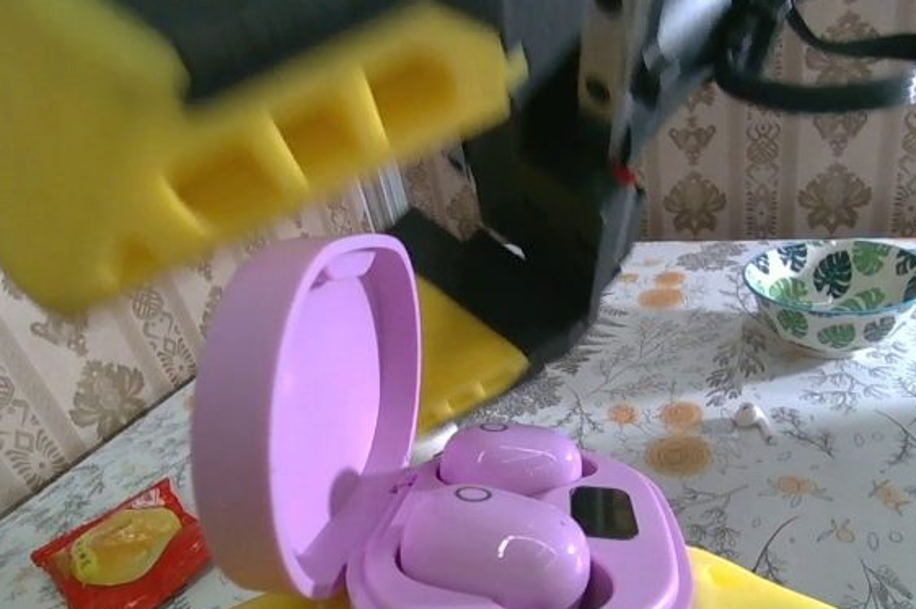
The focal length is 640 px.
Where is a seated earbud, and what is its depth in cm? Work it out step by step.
Location: (502, 546)
Endpoints: (407, 519), (588, 575)
Span in pixels = sqrt((588 - 407)^2 + (575 - 519)^2) = 189 px
Physical span: about 2.0 cm
Depth = focal length * physical span / span in pixels = 640 * 2.0 / 189 = 6.8 cm
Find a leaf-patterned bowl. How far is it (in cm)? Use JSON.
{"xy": [836, 318], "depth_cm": 40.0}
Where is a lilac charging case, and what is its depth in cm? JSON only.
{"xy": [307, 489], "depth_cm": 7.9}
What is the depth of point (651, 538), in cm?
7.6
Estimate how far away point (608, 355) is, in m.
0.50
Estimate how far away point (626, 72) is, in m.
0.11
